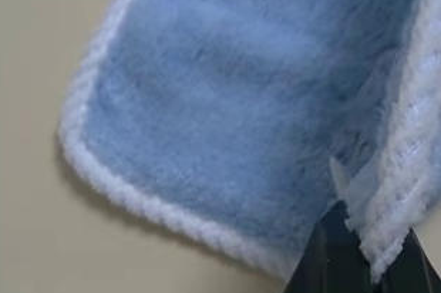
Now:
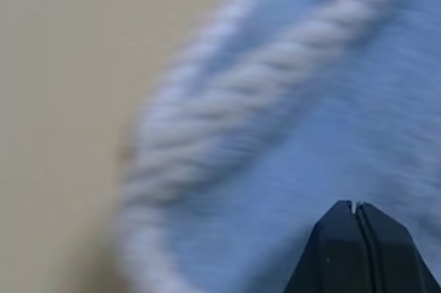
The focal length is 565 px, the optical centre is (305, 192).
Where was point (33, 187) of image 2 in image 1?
out of view
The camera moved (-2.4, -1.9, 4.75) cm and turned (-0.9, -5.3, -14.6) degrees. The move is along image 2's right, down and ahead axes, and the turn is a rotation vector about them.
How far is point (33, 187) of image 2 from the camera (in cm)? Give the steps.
Same point in image 1: out of view, so can't triangulate
Estimated depth ~ 15.1 cm
